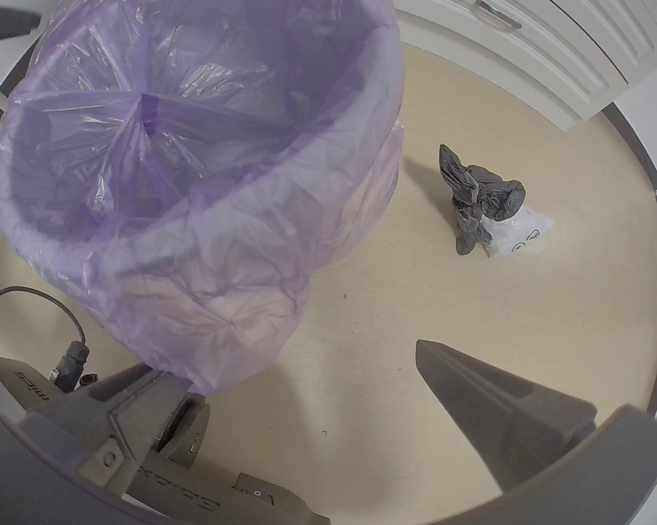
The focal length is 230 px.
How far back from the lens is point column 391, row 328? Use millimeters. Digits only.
303
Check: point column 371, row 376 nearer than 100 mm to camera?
no
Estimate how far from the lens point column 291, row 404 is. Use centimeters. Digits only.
27.5
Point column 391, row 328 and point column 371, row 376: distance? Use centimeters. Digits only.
6.9
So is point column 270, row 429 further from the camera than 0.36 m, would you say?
no
